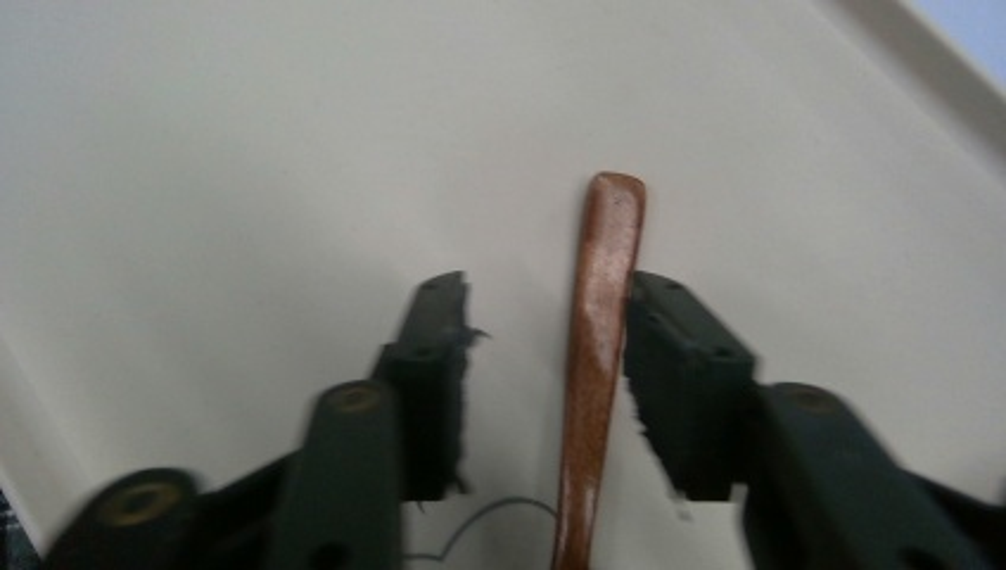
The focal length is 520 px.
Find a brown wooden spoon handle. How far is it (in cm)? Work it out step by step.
Position in the image: (601, 357)
Edge pixels: (567, 368), (617, 376)
Span in the image = sqrt((617 - 567)**2 + (376 - 368)**2) = 51 px
Real span ~ 1.3 cm
Depth = focal length * real span / span in the image = 520 * 1.3 / 51 = 13.3 cm
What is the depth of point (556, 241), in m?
0.146
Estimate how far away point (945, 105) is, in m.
0.142
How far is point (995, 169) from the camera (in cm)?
14.0
